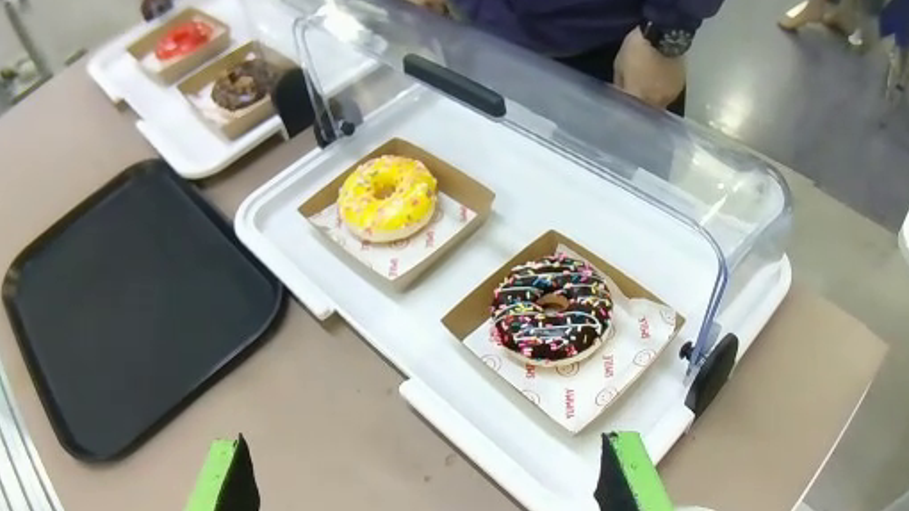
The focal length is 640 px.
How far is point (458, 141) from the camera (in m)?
0.67
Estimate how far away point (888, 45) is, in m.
2.11
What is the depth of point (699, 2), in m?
0.66
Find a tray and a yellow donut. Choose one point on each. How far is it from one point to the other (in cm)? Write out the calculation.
Tray: pixel (131, 298), depth: about 59.3 cm
Yellow donut: pixel (389, 196), depth: about 58.9 cm
Gap in the image plane: about 28.8 cm
Depth gap = 59.3 - 58.9 = 0.4 cm
Distance = sqrt(gap in the image plane^2 + depth gap^2) = sqrt(28.8^2 + 0.4^2) = 28.8 cm
